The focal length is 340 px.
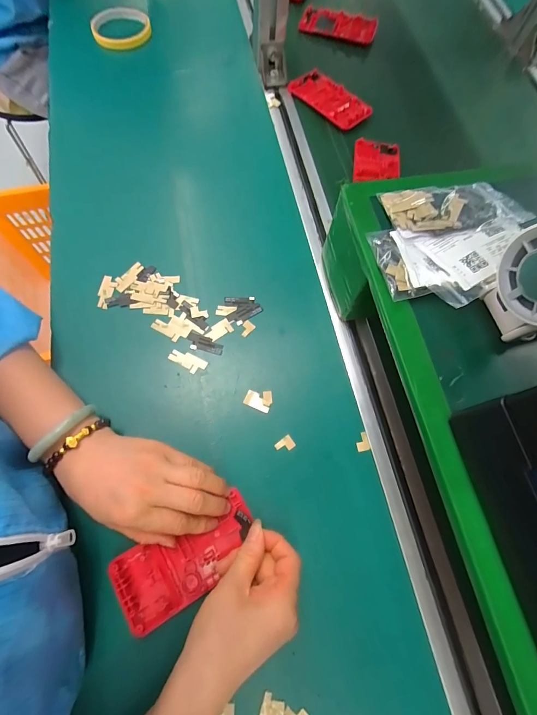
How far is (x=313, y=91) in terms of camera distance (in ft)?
1.59

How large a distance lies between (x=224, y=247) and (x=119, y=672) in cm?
111.9

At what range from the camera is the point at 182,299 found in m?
0.38

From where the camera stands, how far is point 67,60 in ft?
2.37

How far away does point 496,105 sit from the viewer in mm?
600

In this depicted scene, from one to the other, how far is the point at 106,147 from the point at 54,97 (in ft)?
0.52

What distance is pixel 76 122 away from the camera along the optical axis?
89.3cm

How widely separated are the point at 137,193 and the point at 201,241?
0.25 meters

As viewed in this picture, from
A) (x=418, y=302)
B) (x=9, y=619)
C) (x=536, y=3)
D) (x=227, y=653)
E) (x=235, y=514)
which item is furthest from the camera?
(x=536, y=3)

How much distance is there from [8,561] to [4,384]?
0.16 metres

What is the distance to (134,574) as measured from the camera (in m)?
0.29

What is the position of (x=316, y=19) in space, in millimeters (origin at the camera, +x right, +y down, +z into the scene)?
(76, -535, 532)

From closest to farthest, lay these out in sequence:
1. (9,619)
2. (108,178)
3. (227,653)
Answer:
(9,619), (227,653), (108,178)

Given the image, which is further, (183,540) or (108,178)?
(108,178)

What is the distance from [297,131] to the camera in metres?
0.47

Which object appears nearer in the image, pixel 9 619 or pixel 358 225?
pixel 9 619

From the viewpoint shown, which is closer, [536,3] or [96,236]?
[536,3]

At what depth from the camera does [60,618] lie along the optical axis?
226 millimetres

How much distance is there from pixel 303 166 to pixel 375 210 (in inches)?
8.04

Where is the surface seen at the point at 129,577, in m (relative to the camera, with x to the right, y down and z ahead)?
(-0.117, 0.185, 0.283)

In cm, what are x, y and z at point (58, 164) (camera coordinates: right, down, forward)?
(-64.7, -59.4, 103.5)

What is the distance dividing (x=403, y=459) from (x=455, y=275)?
0.18 meters

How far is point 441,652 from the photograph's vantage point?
0.29m
